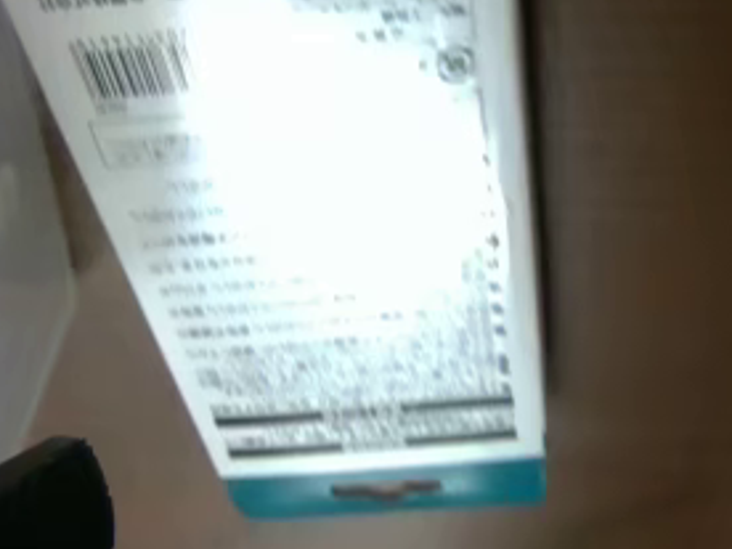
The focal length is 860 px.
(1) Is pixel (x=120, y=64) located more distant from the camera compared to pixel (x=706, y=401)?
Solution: No
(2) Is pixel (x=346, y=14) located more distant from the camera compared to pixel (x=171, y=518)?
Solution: No
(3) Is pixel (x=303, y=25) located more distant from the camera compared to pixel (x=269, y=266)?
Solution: No
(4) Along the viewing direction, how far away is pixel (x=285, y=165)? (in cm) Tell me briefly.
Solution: Maybe 14.8 centimeters.
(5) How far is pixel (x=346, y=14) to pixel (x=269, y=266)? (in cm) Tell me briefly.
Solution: Just about 5.3 centimeters.
